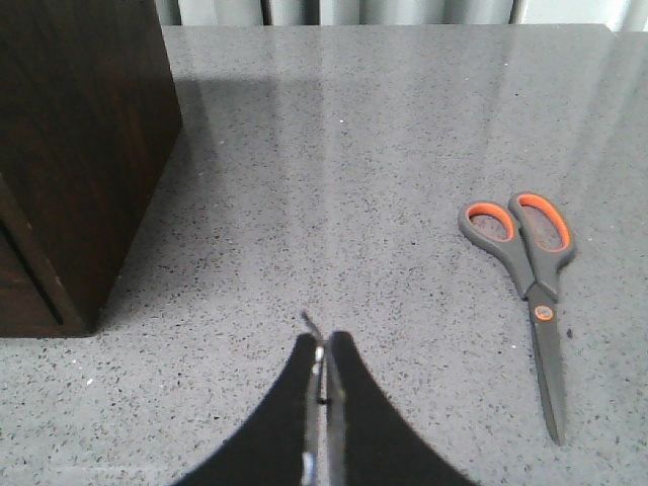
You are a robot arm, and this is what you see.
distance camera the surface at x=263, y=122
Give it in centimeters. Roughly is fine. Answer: I'd estimate 49 cm.
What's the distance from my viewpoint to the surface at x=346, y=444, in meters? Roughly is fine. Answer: I'd say 0.07 m.
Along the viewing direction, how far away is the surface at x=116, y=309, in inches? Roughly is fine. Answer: It's roughly 13 in from the lens.
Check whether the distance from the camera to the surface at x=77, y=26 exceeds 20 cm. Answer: yes
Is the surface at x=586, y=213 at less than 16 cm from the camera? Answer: no
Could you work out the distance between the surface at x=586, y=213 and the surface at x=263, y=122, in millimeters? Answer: About 300 mm apart.
